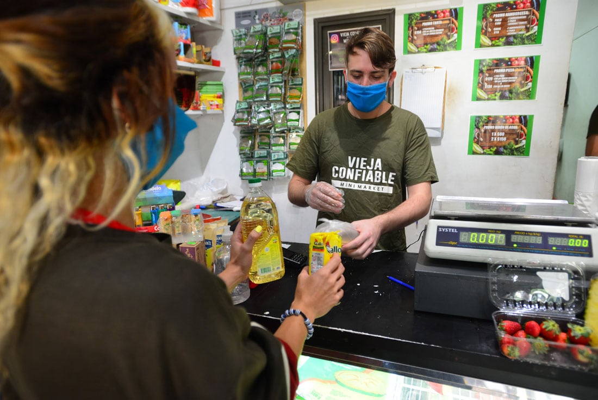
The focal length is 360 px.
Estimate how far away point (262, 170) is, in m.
3.322
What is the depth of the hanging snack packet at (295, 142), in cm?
321.7
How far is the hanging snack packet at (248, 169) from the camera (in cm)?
337.3
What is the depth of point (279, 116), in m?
3.180
